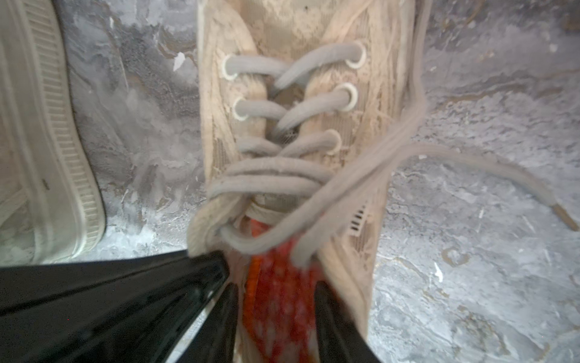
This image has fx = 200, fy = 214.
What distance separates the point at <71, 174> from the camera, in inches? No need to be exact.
7
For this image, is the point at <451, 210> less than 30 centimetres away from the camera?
Yes.
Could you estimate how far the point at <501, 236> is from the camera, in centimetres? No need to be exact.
12
